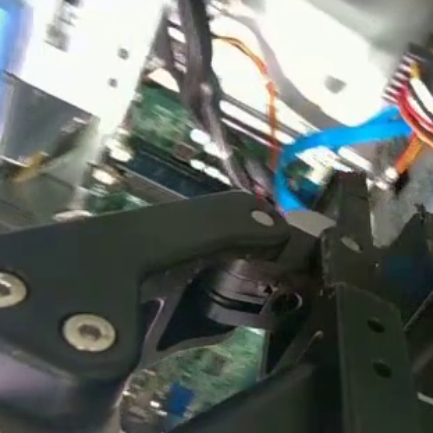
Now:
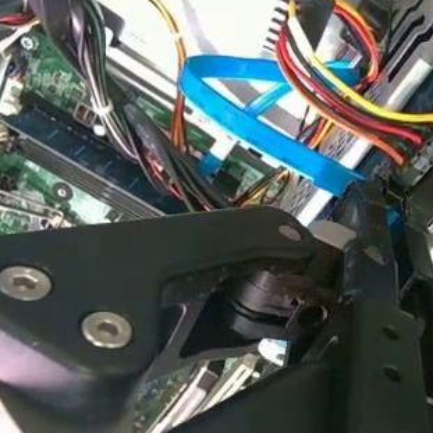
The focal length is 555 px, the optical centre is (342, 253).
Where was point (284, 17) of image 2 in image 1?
[406, 77]
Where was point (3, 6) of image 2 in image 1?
hidden
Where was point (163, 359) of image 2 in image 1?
on the gripper
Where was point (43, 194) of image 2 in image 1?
hidden
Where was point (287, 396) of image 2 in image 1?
on the gripper
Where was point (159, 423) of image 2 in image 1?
hidden
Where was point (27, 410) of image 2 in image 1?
on the gripper
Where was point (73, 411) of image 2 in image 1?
on the gripper
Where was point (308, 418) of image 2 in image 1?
on the gripper
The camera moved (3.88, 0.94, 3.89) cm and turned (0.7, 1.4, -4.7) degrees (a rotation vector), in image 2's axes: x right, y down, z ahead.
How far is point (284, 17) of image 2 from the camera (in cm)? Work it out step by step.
Same point in image 1: (406, 77)
Lens distortion: small
Without the rotation = (406, 77) rotated by (-0.7, -1.4, 4.7) degrees = (406, 90)
Disparity in x = 406 - 284 = 122 px
Pixels from centre = 406 - 342 = 64 px
Depth = (focal length * move right - pixels from centre * move ahead) / disparity = (555 * 3.88 - 64 * 3.89) / 122 = (2153.4 - 248.96) / 122 = 1904.44 / 122 = 15.6 cm
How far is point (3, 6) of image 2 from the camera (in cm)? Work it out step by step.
Same point in image 1: hidden, so can't triangulate
Depth by eye ~ 23.9 cm
